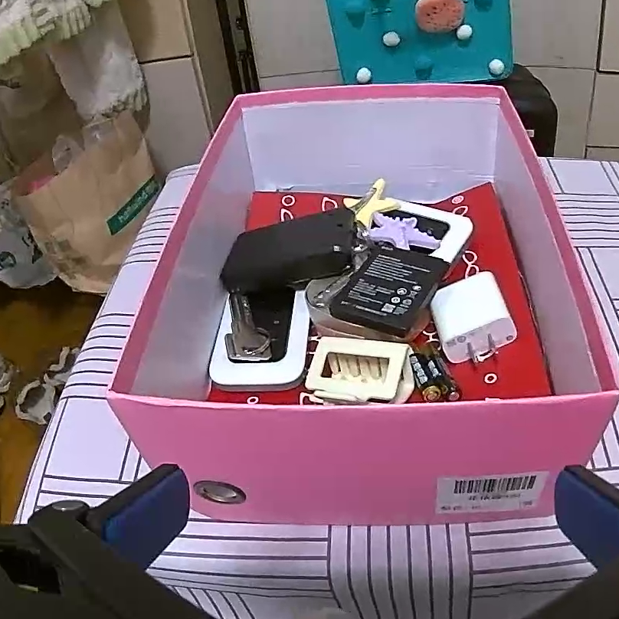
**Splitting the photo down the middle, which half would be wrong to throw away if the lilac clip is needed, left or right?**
right

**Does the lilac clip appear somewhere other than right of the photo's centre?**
no

